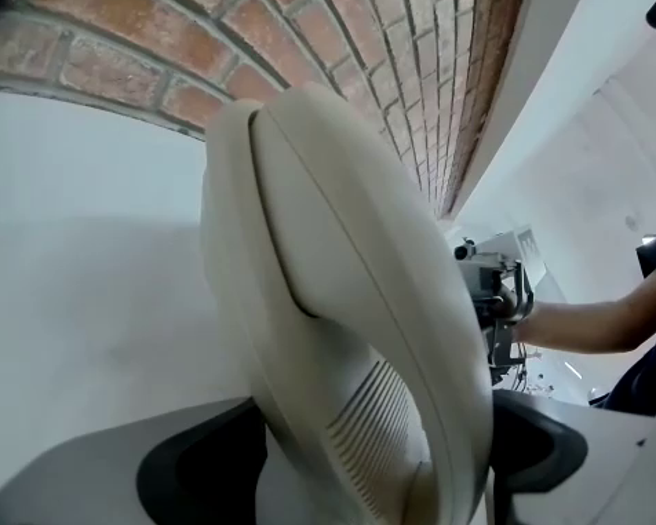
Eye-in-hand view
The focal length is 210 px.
Input: Work out how far point column 467, row 219 is from the camera's viewpoint. [m]
Output: 2.57 m
Input: Work out how far point column 470, row 192 is from the camera's viewpoint. [m]
Output: 1.32 m
Input: Work out how far point column 551, row 285 is from the camera's viewpoint. [m]
Output: 1.87 m
Input: Work out how far point column 185, row 239 is from the camera's viewpoint. [m]
Output: 0.21 m
Input: Work out how far point column 451, row 221 is from the camera's viewpoint. [m]
Output: 2.47 m
Input: Work out how far point column 472, row 196 is from the camera's viewpoint. [m]
Output: 1.45 m
